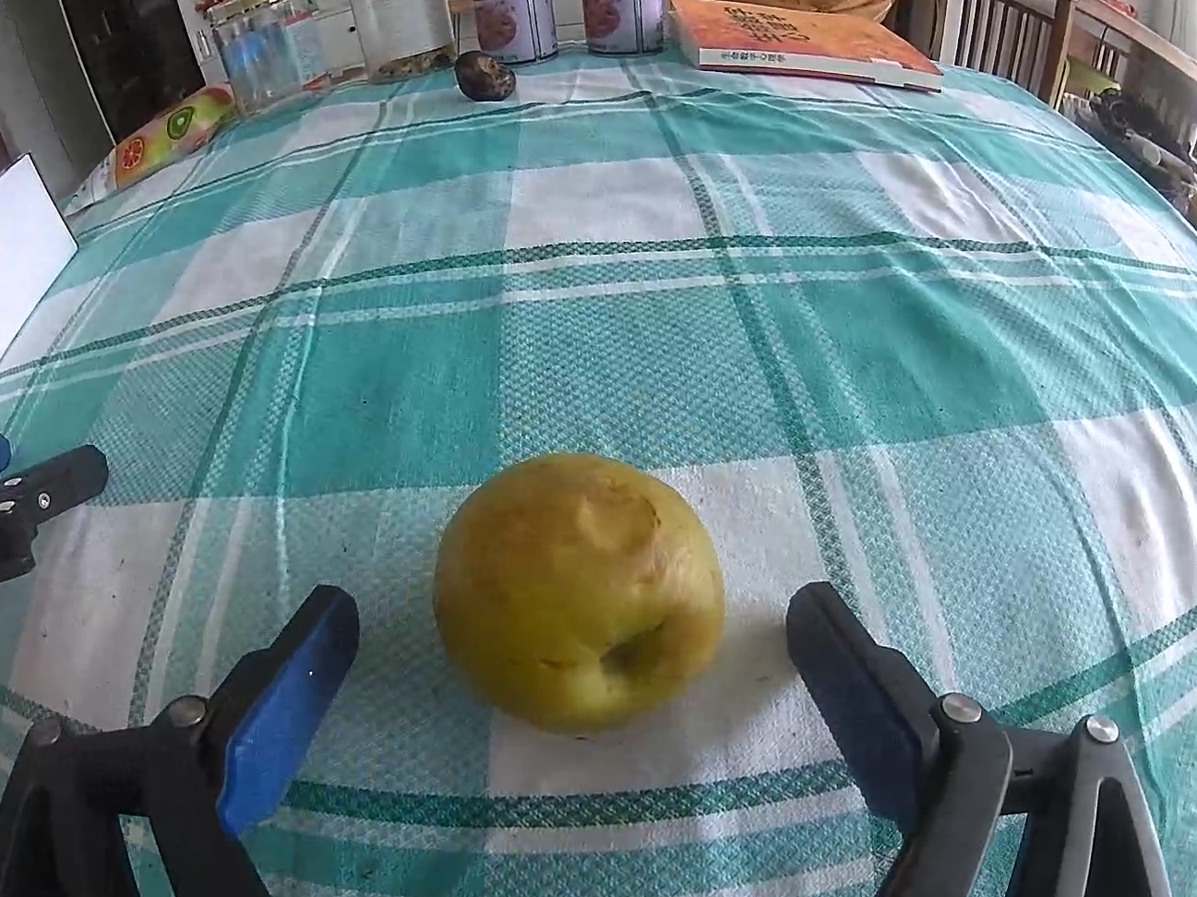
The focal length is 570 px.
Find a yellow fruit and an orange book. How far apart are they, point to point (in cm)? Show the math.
Yellow fruit: at (580, 591), depth ≈ 7.6 cm
Orange book: at (792, 39), depth ≈ 32.4 cm
Difference in the image plane ≈ 35.5 cm
Depth difference = 32.4 - 7.6 = 24.8 cm
Straight-line distance = sqrt(difference in the image plane^2 + depth difference^2) = sqrt(35.5^2 + 24.8^2) = 43.3 cm
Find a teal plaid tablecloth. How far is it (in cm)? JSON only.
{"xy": [836, 315], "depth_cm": 16.9}
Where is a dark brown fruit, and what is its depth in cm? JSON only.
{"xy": [484, 77], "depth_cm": 30.6}
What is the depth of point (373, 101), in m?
0.363
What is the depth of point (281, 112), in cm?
39.5
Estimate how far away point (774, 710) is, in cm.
10.0
